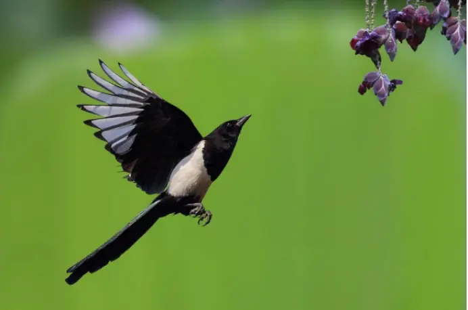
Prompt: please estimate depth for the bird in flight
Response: 1.66 m

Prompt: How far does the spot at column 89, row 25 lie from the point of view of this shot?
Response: 1.98 m

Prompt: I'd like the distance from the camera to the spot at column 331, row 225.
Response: 1.95 m

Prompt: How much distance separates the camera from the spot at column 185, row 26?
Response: 1.99 m

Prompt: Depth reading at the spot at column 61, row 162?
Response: 1.96 m

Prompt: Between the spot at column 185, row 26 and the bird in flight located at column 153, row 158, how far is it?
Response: 0.44 m

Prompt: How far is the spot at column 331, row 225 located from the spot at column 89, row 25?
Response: 0.66 m

